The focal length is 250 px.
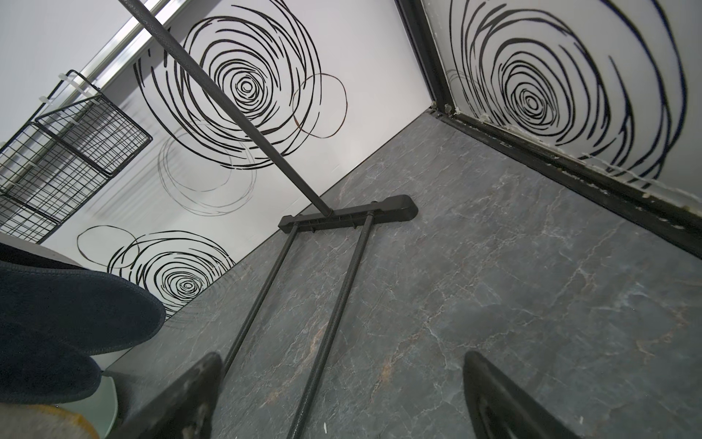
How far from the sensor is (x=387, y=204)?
368 millimetres

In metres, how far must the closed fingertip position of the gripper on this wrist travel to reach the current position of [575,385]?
0.193

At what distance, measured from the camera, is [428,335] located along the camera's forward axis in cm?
25.1

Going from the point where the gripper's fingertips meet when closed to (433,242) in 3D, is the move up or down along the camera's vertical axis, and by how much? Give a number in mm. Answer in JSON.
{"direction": "up", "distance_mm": 22}

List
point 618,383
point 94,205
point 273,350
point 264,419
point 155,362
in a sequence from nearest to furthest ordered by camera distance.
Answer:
point 618,383 → point 264,419 → point 273,350 → point 94,205 → point 155,362

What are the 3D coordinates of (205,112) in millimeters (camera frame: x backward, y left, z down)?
(-481, 271, -194)

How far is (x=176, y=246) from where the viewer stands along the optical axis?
610 mm

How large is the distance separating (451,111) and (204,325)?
678 millimetres

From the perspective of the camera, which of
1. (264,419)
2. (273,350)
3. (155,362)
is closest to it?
(264,419)

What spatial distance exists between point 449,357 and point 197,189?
1.870 feet

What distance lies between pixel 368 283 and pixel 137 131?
0.466m

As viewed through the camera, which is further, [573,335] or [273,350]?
[273,350]

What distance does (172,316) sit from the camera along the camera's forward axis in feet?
2.122

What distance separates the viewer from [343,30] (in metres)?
0.456

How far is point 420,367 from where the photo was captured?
23.8 cm

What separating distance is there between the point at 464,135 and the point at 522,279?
0.241m

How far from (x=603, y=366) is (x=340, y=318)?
0.236m

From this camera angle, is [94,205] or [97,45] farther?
[94,205]

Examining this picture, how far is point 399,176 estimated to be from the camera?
432 millimetres

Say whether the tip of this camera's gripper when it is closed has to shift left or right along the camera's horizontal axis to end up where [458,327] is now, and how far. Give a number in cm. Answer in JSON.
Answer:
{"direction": "right", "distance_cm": 11.1}

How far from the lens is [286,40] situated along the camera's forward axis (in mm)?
448

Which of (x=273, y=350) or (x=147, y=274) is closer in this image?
(x=273, y=350)

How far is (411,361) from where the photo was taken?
0.810 feet

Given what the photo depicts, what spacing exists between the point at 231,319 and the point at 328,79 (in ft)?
1.593

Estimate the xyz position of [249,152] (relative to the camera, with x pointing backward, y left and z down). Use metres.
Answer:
(-0.538, 0.207, -0.135)

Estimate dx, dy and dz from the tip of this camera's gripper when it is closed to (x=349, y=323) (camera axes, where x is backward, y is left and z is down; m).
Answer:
(-0.221, -0.006, 0.075)

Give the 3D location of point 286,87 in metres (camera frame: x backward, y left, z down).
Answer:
(-0.490, 0.116, -0.244)
